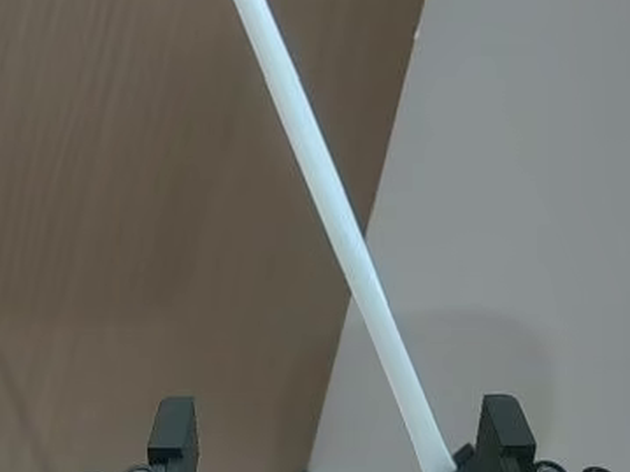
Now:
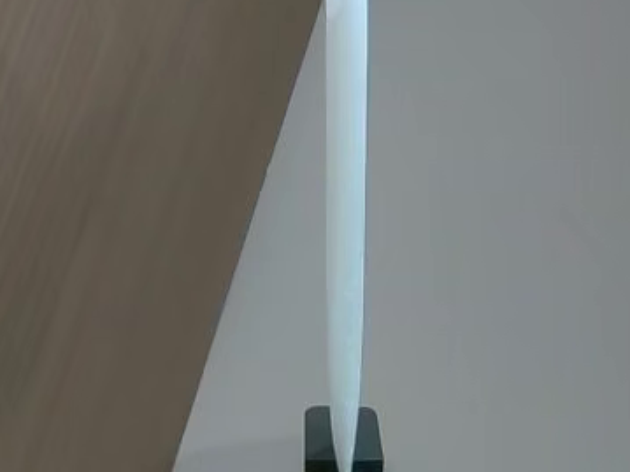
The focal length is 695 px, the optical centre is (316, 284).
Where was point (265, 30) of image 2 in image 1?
out of view
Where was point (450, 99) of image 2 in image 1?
out of view
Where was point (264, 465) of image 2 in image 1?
[418, 339]
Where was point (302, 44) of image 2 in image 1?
out of view
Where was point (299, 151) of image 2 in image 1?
[439, 32]
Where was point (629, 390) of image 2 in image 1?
out of view
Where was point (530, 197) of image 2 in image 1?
out of view
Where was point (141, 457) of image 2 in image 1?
[304, 332]
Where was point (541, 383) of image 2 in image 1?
out of view
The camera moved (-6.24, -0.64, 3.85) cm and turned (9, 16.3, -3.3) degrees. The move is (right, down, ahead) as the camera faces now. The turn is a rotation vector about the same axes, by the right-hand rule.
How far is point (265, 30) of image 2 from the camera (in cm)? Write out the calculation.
Match in image 1: out of view, so can't triangulate
Estimated depth ≈ 74.8 cm
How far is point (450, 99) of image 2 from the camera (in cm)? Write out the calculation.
Match in image 1: out of view, so can't triangulate
Estimated depth ≈ 79.7 cm
